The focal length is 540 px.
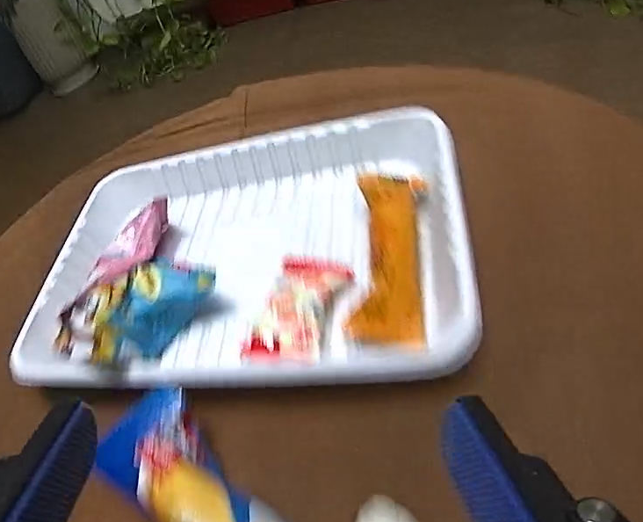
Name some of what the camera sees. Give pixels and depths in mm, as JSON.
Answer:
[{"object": "blue packet", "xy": [213, 518], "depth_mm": 200}]

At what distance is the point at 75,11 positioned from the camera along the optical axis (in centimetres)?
186.3

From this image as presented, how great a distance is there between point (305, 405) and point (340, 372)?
1.31 inches

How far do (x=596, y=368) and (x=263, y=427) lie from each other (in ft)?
0.551

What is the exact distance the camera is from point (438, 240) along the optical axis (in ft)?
0.968

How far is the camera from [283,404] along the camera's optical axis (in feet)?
0.889

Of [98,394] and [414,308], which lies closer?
[414,308]

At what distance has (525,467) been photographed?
3.34 inches

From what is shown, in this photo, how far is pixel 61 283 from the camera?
1.133 ft

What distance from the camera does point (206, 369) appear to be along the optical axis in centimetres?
26.2

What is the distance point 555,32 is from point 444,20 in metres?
0.368

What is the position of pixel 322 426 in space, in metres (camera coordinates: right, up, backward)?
(0.002, -0.081, -0.256)

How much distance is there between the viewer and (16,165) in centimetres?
179.3

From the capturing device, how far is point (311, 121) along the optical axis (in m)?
0.451

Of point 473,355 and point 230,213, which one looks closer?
point 473,355

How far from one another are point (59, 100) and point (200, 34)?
70.9cm

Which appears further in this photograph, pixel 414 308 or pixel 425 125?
pixel 425 125

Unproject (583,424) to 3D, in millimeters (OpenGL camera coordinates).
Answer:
(121, -73, -218)
